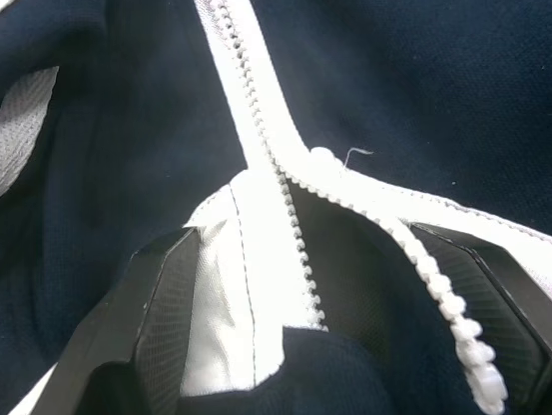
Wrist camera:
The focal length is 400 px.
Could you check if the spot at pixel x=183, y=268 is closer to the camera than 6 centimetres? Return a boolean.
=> False
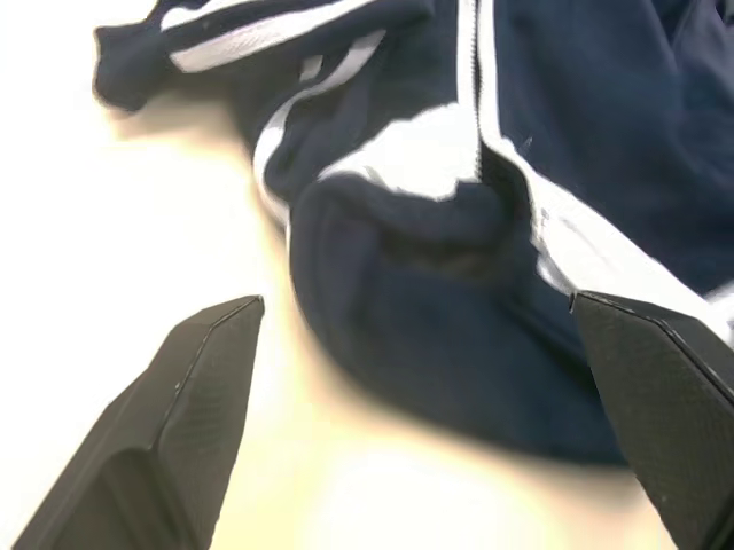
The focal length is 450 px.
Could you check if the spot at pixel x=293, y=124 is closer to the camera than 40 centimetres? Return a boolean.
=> True
